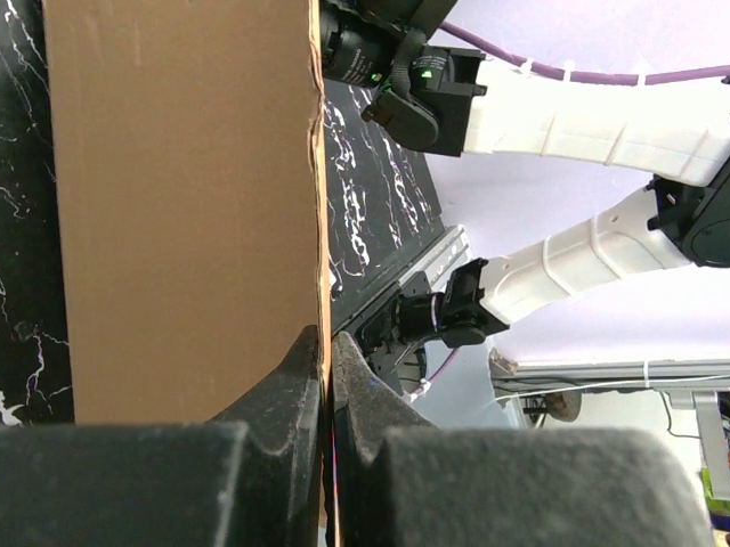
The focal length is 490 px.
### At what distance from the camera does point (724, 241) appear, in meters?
0.395

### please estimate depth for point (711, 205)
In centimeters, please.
37.6

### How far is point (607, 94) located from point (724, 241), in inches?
5.9

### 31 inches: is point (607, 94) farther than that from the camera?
No.

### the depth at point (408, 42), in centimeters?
35.3

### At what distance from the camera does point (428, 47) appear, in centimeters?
38.6

